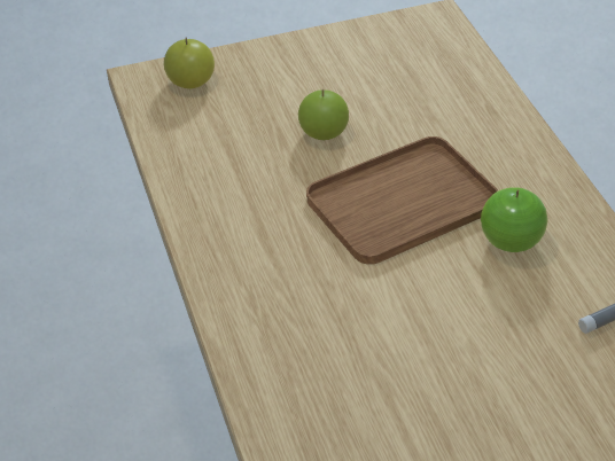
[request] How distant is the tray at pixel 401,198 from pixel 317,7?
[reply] Approx. 1.57m.
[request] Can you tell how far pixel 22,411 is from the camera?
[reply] Approx. 2.03m.
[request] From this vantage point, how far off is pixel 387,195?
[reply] Approx. 1.43m.
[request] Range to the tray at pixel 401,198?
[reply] Approx. 1.43m.
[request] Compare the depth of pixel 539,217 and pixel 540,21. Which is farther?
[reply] Pixel 540,21.
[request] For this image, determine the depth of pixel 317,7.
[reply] Approx. 2.91m.
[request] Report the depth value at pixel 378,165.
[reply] Approx. 1.47m.
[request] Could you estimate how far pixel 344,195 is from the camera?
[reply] Approx. 1.43m.
